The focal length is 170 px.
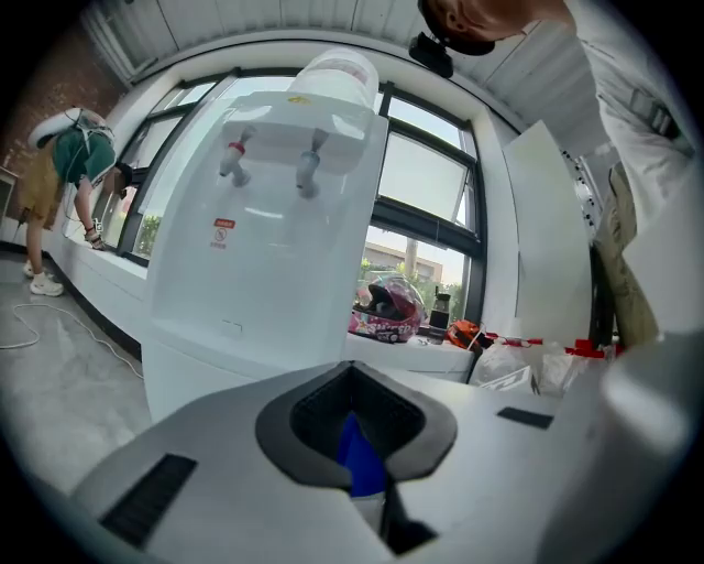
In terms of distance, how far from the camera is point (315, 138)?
7.35 inches

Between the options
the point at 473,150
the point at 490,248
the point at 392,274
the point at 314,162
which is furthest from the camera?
the point at 473,150

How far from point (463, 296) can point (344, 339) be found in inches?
49.11

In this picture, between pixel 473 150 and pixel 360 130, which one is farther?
pixel 473 150

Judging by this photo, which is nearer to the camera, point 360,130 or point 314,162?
point 314,162

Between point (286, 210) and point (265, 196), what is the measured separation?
0.133 ft

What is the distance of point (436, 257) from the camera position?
106.7 cm

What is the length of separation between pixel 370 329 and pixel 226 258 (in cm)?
51.8

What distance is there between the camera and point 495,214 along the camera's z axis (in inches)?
36.80

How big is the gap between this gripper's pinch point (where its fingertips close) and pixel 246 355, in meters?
0.146

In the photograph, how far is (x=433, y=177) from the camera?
3.709 feet

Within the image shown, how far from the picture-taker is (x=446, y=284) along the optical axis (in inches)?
43.37

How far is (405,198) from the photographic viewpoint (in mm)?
1089

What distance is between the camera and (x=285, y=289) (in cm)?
20.0

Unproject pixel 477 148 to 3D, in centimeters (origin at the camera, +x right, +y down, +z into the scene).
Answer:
(118.0, -125.7, 108.2)

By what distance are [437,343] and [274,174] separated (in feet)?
2.855

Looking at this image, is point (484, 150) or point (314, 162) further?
point (484, 150)

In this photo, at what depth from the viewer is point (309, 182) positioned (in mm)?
197

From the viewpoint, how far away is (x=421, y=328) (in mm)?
838

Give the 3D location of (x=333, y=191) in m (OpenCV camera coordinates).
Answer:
(-0.027, -0.130, 0.220)

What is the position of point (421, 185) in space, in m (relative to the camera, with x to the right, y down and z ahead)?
(0.530, -0.735, 1.116)

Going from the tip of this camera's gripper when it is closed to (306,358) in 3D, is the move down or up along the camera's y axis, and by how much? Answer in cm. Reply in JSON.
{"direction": "down", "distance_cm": 4.4}

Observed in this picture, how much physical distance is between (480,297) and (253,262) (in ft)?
4.143

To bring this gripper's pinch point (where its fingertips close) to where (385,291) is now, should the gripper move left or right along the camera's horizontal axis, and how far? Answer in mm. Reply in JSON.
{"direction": "right", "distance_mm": 116}

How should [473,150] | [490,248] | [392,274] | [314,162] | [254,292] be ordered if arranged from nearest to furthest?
[314,162], [254,292], [392,274], [490,248], [473,150]

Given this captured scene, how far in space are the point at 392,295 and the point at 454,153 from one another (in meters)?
1.440

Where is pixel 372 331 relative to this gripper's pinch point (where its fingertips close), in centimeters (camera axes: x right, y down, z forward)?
(6.5, 13.1, 48.7)
